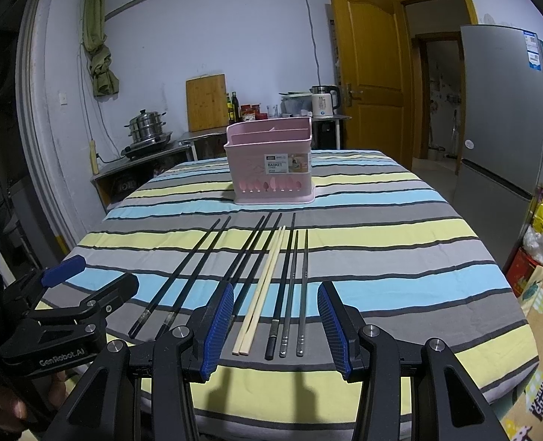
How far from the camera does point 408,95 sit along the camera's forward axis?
1.589m

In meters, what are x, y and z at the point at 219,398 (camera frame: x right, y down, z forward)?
(-0.040, 0.135, 0.133)

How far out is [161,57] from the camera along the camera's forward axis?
1319mm

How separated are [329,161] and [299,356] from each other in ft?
1.624

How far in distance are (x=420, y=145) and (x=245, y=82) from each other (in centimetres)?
268.2

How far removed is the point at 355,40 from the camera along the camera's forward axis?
1.276 meters

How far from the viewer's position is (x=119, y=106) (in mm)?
1385

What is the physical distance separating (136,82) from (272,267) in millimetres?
1922

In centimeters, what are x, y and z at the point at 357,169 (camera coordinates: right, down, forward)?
(20.1, -12.3, 50.6)

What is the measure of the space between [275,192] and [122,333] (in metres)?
0.316

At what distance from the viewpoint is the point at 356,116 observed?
158.7 cm

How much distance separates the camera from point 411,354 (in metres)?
0.062

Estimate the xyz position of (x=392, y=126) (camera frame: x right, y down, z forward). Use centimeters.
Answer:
(105.7, -84.0, 170.3)

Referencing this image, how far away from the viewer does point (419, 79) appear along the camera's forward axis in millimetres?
2284

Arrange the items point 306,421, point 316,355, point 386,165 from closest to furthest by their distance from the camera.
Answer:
point 306,421 < point 316,355 < point 386,165

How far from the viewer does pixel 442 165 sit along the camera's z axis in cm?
261.8

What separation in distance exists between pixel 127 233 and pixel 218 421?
0.376 m

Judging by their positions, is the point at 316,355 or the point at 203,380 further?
the point at 316,355

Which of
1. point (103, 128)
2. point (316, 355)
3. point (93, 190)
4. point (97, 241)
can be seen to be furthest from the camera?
point (103, 128)

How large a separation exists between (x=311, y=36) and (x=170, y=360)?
87.22 inches

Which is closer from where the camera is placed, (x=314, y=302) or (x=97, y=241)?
(x=314, y=302)

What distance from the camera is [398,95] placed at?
61.78 inches
